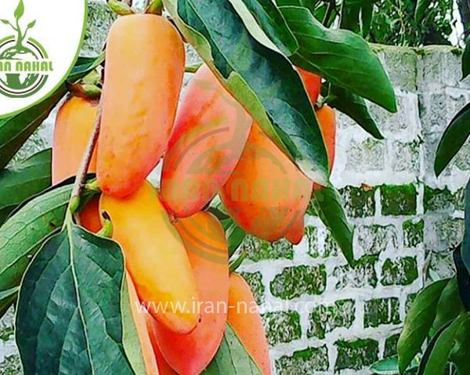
1. what is distance between the elongated orange fruit @ [137, 100] and the green leaf @ [339, 58]
(in centimeters) No need to be exact. Digits only.
15
2. Could you tell me whether the elongated orange fruit @ [137, 100] would fit into a gap 2.6 cm wide? (yes/no)
No.
3. The elongated orange fruit @ [137, 100], length end to end in centimeters? No need to be exact. Digits only.
10
